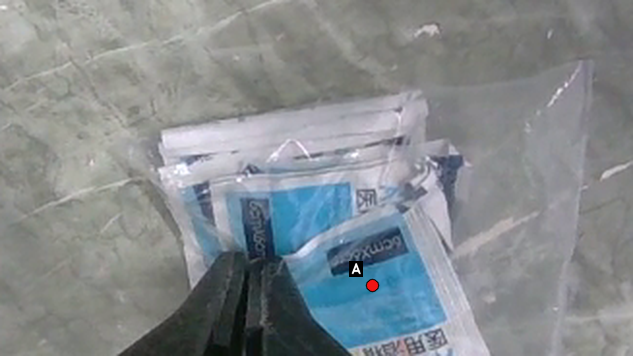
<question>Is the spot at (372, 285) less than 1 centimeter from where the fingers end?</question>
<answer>No</answer>
